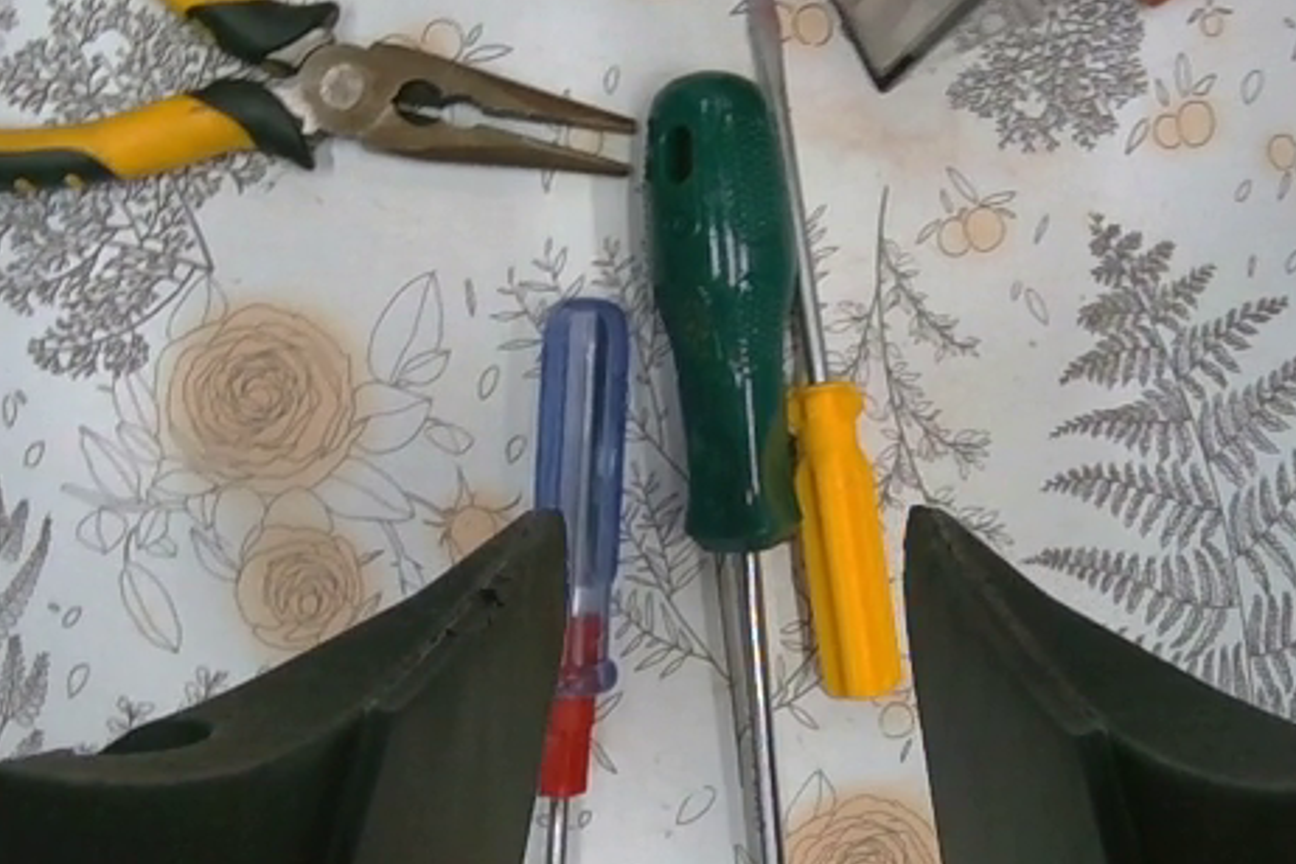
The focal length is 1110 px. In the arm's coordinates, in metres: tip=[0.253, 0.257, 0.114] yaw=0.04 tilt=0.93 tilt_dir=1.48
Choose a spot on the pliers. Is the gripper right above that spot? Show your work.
Pliers: pixel (396, 99)
Where the gripper would land: (666, 498)
Offset right in the image: about -0.058 m
Offset up in the image: about 0.083 m
Image right, in the arm's axes = (cos(yaw), sin(yaw)) = (cos(0.04), sin(0.04)) = (0.999, 0.040)
Image up, in the arm's axes = (-sin(yaw), cos(yaw)) = (-0.040, 0.999)
Move = offset right * image right + offset up * image up = -0.058 * (0.999, 0.040) + 0.083 * (-0.040, 0.999) = (-0.061, 0.081) m
Target = tip + move = (0.253, 0.257) + (-0.061, 0.081) = (0.192, 0.338) m
Length of the move = sqrt((-0.061)^2 + 0.081^2) = 0.101 m
Lined up (within 0.02 m)? 0.101 >= 0.02, so no
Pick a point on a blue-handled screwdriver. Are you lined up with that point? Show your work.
Blue-handled screwdriver: pixel (584, 388)
Where the gripper would land: (666, 498)
Offset right in the image: about -0.019 m
Offset up in the image: about 0.023 m
Image right, in the arm's axes = (cos(yaw), sin(yaw)) = (cos(0.04), sin(0.04)) = (0.999, 0.040)
Image up, in the arm's axes = (-sin(yaw), cos(yaw)) = (-0.040, 0.999)
Move = offset right * image right + offset up * image up = -0.019 * (0.999, 0.040) + 0.023 * (-0.040, 0.999) = (-0.020, 0.022) m
Target = tip + move = (0.253, 0.257) + (-0.020, 0.022) = (0.233, 0.279) m
Length of the move = sqrt((-0.020)^2 + 0.022^2) = 0.030 m
Lined up (within 0.02 m)? 0.030 >= 0.02, so no
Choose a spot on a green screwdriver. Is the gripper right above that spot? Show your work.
Green screwdriver: pixel (716, 192)
Where the gripper would land: (666, 498)
Offset right in the image: about 0.006 m
Offset up in the image: about 0.062 m
Image right, in the arm's axes = (cos(yaw), sin(yaw)) = (cos(0.04), sin(0.04)) = (0.999, 0.040)
Image up, in the arm's axes = (-sin(yaw), cos(yaw)) = (-0.040, 0.999)
Move = offset right * image right + offset up * image up = 0.006 * (0.999, 0.040) + 0.062 * (-0.040, 0.999) = (0.004, 0.062) m
Target = tip + move = (0.253, 0.257) + (0.004, 0.062) = (0.257, 0.319) m
Length of the move = sqrt(0.004^2 + 0.062^2) = 0.062 m
Lined up (within 0.02 m)? 0.062 >= 0.02, so no
